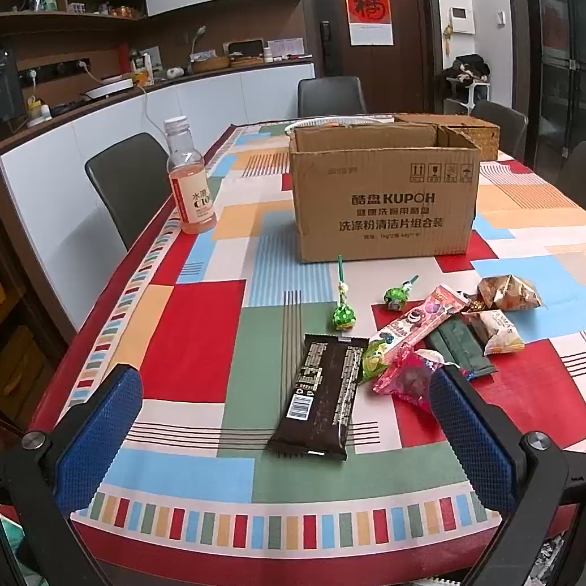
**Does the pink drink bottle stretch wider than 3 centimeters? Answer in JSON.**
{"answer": true}

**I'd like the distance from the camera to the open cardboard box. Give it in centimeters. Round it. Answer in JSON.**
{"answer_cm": 39}

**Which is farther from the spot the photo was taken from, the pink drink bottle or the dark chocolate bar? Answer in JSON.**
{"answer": "pink drink bottle"}

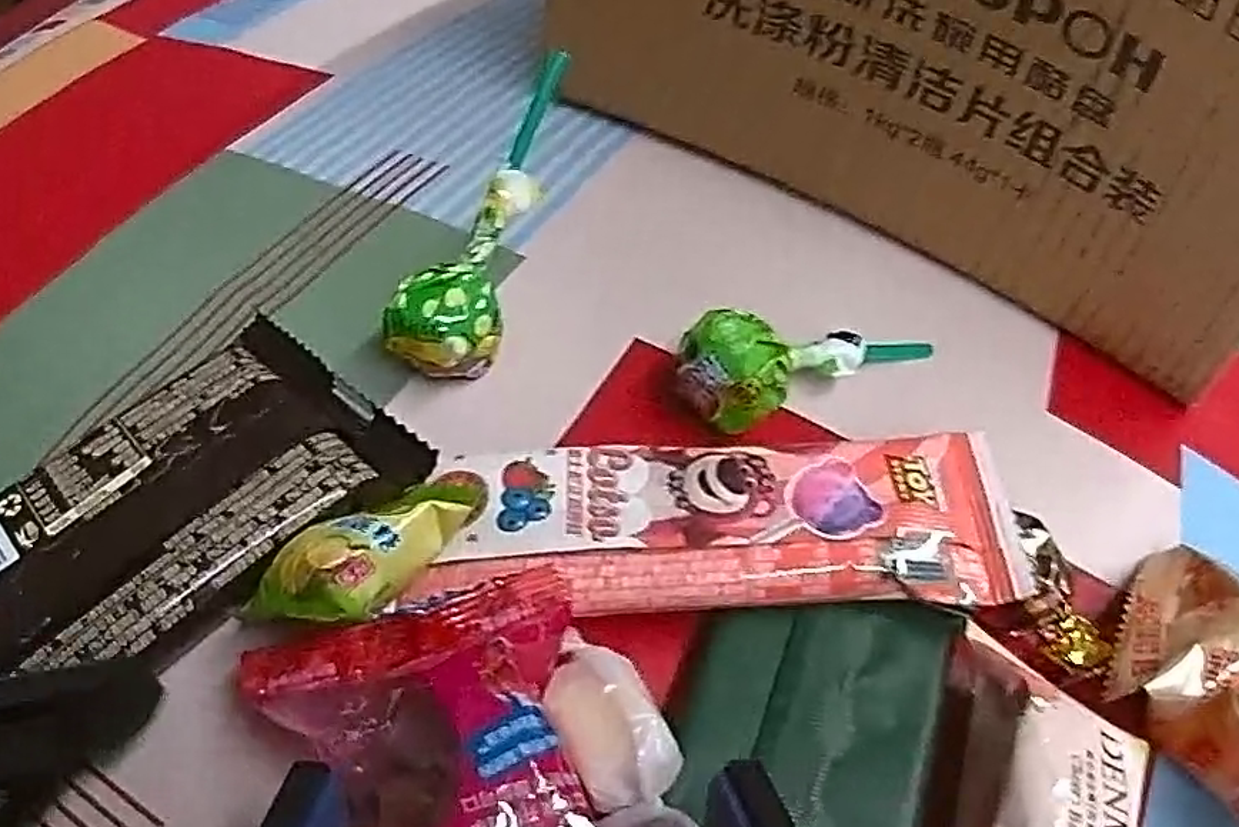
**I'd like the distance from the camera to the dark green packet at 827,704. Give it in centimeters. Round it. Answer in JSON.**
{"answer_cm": 14}

